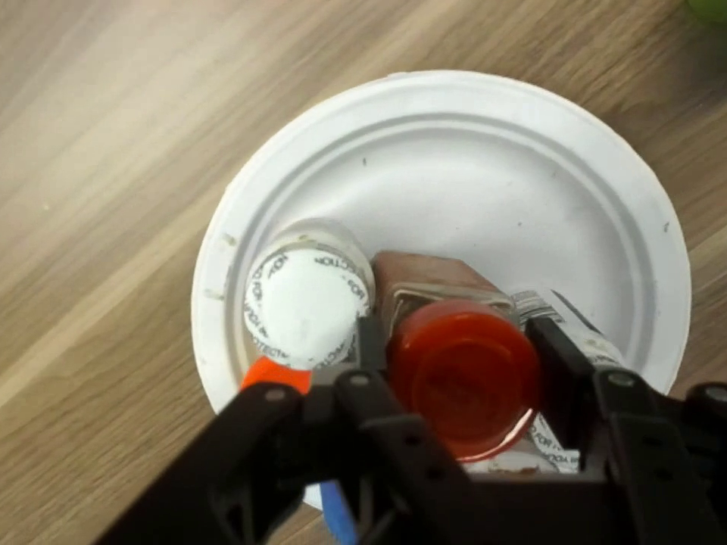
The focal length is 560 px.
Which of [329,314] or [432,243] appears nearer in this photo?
[329,314]

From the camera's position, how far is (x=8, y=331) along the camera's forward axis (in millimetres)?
263

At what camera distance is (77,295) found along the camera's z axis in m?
0.26

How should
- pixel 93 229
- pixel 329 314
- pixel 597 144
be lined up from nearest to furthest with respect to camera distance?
pixel 329 314 < pixel 597 144 < pixel 93 229

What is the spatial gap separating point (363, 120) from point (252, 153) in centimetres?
5.4

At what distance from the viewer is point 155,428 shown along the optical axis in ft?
0.92

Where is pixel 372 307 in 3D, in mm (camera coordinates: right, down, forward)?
(3, 12, 182)

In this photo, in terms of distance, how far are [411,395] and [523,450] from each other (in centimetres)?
6.7

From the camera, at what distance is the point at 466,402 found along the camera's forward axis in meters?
0.15

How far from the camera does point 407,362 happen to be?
0.15m

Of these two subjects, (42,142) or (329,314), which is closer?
(329,314)

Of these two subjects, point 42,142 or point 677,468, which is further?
point 42,142

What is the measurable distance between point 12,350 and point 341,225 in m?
0.17

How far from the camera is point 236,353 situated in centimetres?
24.6

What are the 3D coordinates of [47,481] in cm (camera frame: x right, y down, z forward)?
(-16.5, 10.9, 28.7)

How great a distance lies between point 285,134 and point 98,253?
4.21 inches

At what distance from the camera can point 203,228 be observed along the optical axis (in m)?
0.25

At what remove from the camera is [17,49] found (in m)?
0.23

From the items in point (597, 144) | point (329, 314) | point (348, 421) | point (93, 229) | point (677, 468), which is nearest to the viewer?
point (677, 468)

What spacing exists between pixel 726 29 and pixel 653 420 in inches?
8.02

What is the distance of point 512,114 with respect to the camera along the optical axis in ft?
0.72

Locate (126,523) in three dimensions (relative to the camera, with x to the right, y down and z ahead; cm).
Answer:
(-3.6, 3.8, 8.3)

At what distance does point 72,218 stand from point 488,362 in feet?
0.65
